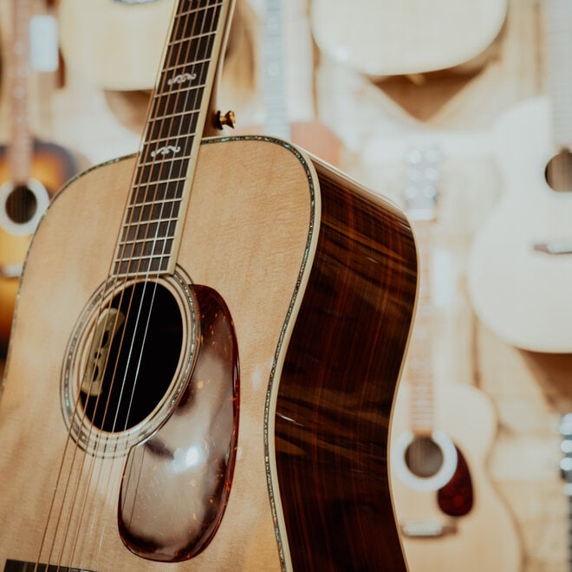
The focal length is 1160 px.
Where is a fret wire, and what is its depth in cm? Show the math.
Position in the image: (153, 221)
Endpoints: (125, 225), (178, 217)
Apparent span = √((178 - 125)² + (225 - 217)²) = 54 px
True span ≈ 5.0 cm
Distance = focal length × true span / apparent span = 1160 × 5.0 / 54 = 107.4 cm
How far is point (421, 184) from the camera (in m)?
1.567
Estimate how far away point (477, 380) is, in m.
1.591
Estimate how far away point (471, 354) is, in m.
1.596
